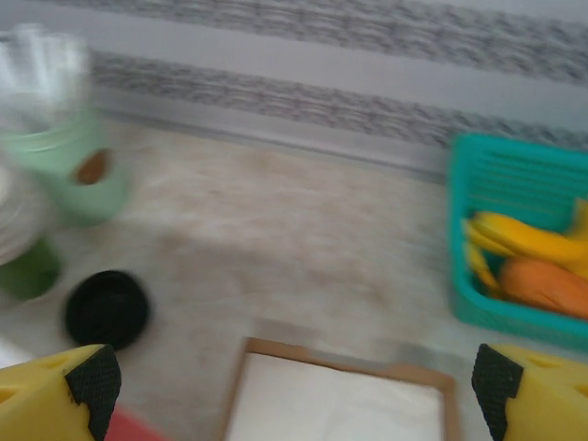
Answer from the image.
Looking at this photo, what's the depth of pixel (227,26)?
~0.518 m
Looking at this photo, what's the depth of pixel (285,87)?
~0.567 m
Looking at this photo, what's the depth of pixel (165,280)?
~0.459 m
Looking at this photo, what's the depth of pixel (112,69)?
~0.623 m
